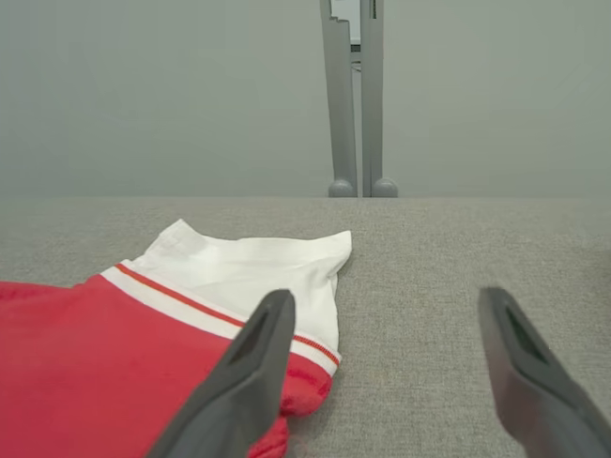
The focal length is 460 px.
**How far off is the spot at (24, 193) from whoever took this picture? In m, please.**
0.842 m.

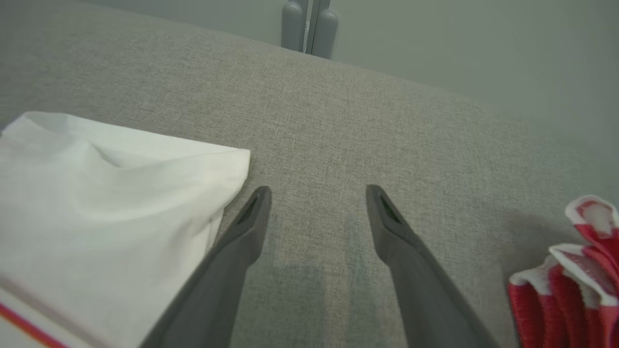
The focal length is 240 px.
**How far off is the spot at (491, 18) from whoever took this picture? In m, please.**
0.400 m.

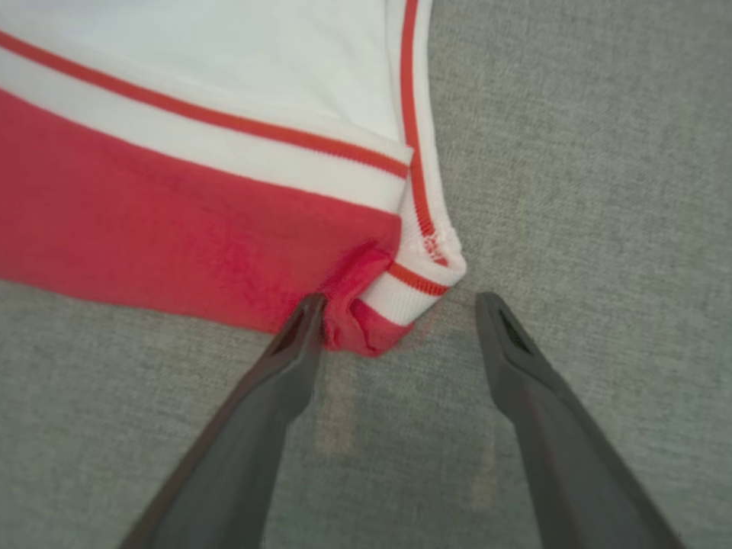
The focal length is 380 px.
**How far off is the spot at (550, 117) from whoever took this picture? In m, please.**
0.105 m.

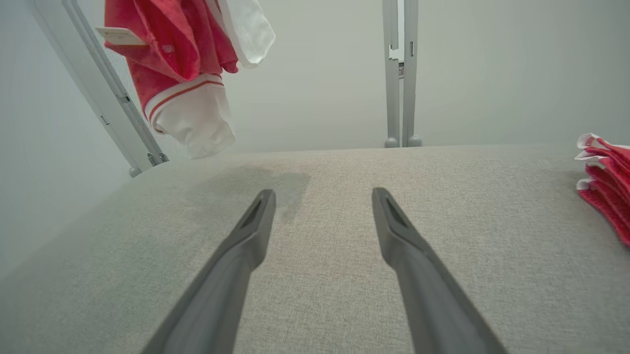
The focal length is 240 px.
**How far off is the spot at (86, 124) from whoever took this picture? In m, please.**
0.811 m.

